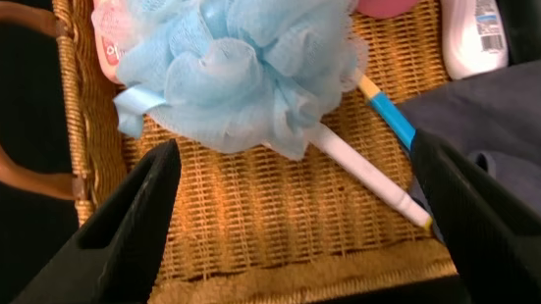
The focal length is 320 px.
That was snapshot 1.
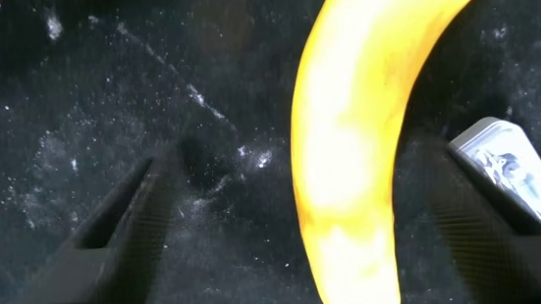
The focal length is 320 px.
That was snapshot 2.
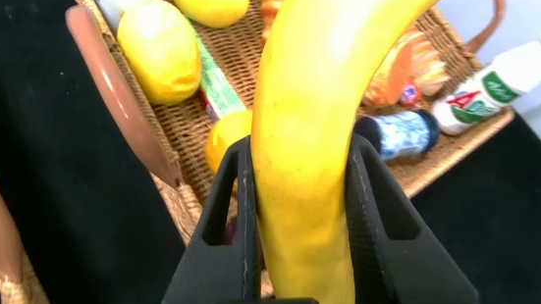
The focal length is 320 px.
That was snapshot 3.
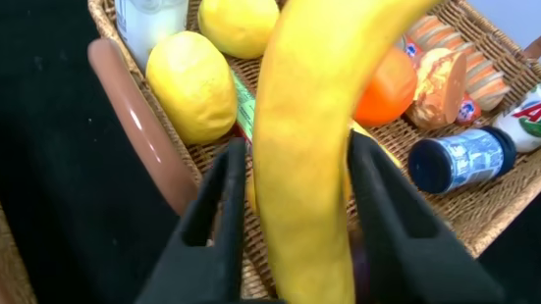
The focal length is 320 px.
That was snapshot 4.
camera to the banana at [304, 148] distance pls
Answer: around 9.5 cm
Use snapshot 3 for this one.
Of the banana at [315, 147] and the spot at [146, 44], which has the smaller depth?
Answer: the banana at [315, 147]
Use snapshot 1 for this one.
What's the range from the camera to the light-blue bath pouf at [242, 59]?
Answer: around 14.2 cm
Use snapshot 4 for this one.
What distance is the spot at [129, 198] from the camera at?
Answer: around 22.7 cm
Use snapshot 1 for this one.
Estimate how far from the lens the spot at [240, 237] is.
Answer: around 26.4 cm
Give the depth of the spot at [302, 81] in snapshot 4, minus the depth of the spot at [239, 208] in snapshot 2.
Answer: -5.2 cm
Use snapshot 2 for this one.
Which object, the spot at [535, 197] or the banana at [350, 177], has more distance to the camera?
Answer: the spot at [535, 197]
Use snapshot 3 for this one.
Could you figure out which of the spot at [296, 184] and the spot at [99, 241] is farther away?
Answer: the spot at [99, 241]
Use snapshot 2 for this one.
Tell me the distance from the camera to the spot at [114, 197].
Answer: around 9.0 cm
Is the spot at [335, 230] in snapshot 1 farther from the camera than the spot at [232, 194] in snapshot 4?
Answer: yep
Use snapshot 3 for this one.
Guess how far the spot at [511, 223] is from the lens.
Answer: around 39.0 cm
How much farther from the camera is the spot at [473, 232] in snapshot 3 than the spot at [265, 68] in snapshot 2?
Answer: 24.3 cm
